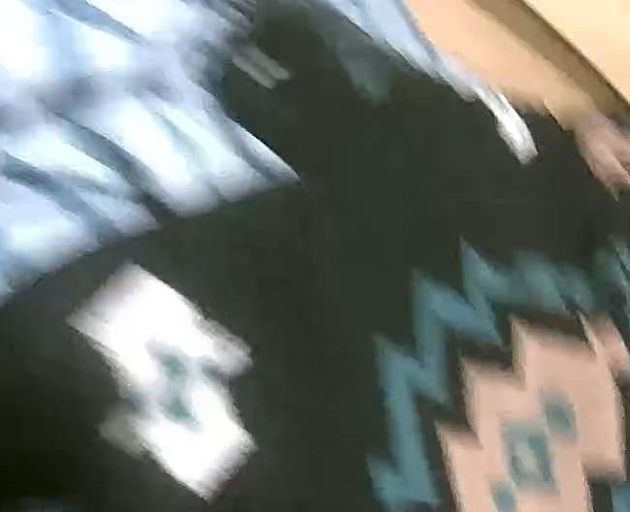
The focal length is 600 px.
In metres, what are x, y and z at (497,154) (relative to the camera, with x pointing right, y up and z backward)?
(0.119, 0.068, -0.373)

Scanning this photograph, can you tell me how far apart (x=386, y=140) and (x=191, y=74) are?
4.48 inches

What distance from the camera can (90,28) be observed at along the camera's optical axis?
23.2cm

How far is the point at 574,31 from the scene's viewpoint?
0.64m

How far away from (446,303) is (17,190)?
20.5 cm

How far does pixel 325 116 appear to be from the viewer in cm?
32.2

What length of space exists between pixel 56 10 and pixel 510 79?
0.59 metres

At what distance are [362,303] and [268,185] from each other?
7.0 cm

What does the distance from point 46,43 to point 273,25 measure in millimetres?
166

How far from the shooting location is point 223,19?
0.33 meters

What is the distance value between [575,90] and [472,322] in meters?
0.55

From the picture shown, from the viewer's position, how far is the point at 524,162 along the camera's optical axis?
0.39m

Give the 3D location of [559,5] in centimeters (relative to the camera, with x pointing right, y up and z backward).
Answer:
(28.5, 29.3, -60.6)

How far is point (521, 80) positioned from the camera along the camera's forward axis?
69.3cm

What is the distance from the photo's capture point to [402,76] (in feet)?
1.21

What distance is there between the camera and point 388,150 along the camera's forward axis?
0.33m

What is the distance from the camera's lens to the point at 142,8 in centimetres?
27.8

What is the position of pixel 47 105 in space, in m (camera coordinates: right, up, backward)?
(-0.101, 0.062, -0.213)
